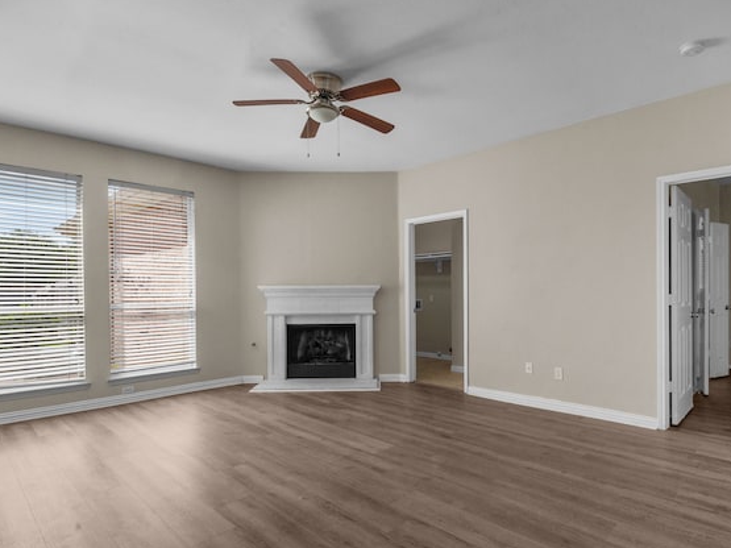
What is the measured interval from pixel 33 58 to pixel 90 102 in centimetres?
70

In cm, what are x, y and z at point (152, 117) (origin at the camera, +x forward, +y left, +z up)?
(416, 195, 143)

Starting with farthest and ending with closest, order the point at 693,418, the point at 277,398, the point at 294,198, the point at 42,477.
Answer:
the point at 294,198, the point at 277,398, the point at 693,418, the point at 42,477

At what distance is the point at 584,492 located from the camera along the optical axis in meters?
2.64

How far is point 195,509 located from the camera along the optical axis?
2509mm

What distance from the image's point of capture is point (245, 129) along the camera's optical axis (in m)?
4.45

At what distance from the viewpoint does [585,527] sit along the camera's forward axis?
7.41 ft

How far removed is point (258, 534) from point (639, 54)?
3766 mm

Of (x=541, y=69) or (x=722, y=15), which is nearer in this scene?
(x=722, y=15)

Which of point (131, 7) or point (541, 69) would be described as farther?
point (541, 69)

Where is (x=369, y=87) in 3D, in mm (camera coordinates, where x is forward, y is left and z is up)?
(2951, -26, 1220)

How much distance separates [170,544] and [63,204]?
153 inches

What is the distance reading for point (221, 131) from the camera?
4496 mm

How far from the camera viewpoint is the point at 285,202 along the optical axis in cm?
604

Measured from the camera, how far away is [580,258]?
14.1 feet

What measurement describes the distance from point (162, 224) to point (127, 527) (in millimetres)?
3807

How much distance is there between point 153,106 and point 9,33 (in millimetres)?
1145

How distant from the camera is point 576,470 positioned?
116 inches

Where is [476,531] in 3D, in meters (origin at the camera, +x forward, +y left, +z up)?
(2.24, -0.55, -1.28)

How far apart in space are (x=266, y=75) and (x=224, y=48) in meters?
0.41

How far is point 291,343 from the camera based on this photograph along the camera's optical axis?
5.95 meters

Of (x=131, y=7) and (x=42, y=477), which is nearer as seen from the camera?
(x=131, y=7)

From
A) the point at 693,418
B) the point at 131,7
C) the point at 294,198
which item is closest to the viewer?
the point at 131,7
